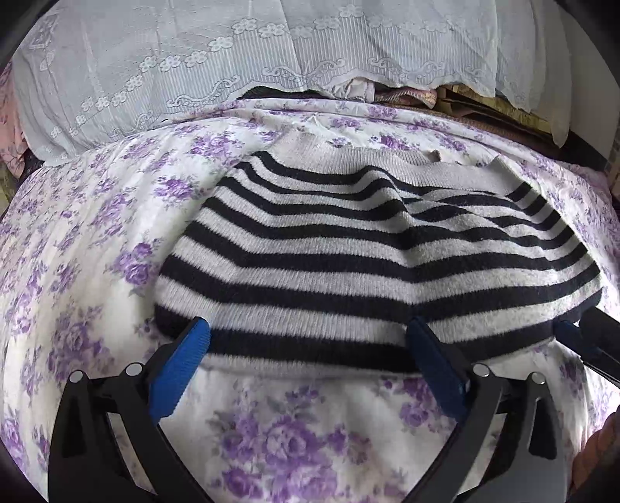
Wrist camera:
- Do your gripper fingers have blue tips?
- Yes, they do.
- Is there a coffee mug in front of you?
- No, there isn't.
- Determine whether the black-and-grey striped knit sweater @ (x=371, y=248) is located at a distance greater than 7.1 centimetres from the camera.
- yes
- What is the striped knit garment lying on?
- It is lying on a white sheet with a purple floral pattern.
